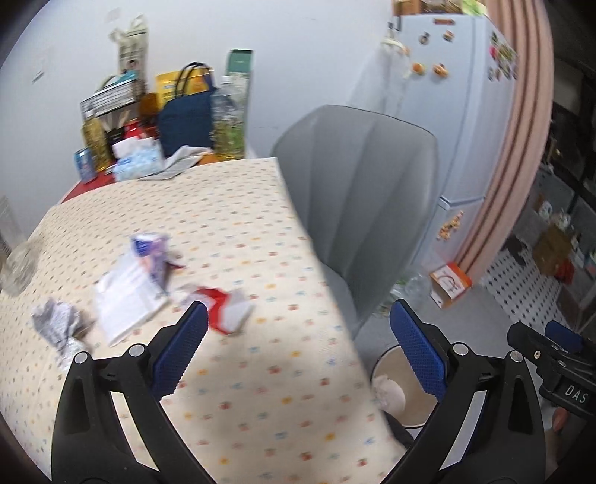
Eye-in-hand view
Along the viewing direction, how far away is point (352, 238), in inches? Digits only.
24.1
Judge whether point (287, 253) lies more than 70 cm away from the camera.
no
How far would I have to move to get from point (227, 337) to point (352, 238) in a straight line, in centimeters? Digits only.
47.4
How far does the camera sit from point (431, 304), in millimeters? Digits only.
1097
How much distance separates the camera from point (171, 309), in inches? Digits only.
8.6
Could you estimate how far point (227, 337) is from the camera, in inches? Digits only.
8.0
